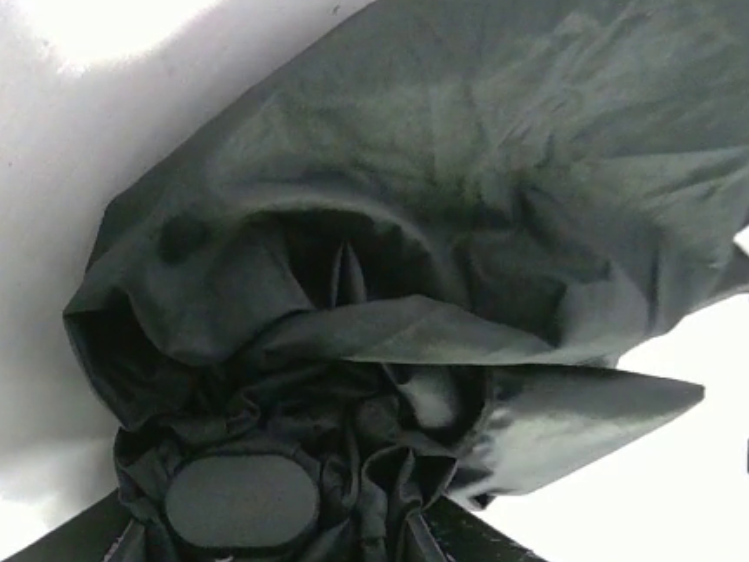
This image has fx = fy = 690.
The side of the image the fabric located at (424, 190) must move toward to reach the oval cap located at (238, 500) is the left.
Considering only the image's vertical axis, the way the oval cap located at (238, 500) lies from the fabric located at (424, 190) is down.
